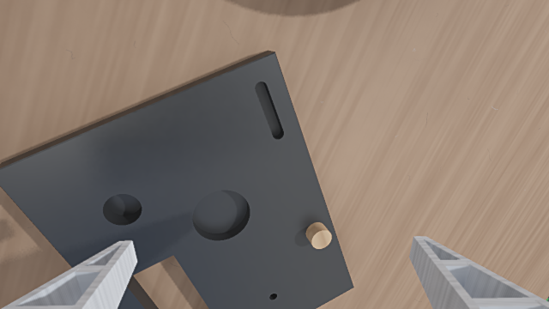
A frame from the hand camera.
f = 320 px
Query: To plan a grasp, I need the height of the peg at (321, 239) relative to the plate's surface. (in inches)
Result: 0.3
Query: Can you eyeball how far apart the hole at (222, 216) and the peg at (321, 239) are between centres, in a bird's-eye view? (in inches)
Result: 2.2
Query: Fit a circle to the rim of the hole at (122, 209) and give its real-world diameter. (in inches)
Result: 0.6
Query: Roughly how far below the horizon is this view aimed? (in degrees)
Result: 63
